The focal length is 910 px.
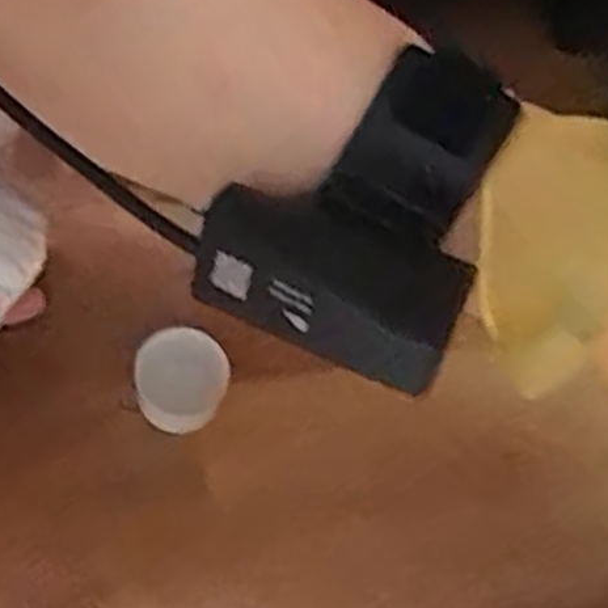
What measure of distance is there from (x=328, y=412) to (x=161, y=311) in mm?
142

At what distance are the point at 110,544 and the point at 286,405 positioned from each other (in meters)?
0.162

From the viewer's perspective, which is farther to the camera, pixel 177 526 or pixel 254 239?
pixel 177 526

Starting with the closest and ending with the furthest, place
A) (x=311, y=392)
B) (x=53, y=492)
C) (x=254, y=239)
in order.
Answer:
(x=254, y=239) < (x=53, y=492) < (x=311, y=392)

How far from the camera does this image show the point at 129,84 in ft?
0.812

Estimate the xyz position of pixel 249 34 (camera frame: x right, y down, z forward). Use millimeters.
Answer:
(-15, -70, 245)

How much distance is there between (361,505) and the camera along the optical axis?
651 mm

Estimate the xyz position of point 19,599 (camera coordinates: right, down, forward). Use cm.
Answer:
(-18.8, 19.6, 57.6)

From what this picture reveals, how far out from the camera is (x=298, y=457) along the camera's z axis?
0.658m

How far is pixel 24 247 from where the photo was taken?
308 millimetres

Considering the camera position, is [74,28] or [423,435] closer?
[74,28]

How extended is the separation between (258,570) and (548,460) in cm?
21.4

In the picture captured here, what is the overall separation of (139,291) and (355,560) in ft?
0.802

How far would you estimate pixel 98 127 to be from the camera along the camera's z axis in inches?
9.96

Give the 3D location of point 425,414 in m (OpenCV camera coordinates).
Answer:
(0.086, 0.080, 0.670)

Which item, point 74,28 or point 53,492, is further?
point 53,492

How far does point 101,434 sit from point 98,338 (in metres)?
0.069

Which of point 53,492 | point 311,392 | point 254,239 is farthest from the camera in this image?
point 311,392

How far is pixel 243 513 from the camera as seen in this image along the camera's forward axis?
63.7 cm

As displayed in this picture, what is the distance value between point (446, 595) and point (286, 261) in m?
0.465

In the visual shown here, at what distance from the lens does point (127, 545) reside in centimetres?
60.7

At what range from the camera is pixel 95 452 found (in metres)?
0.627

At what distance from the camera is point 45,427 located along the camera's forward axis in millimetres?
624
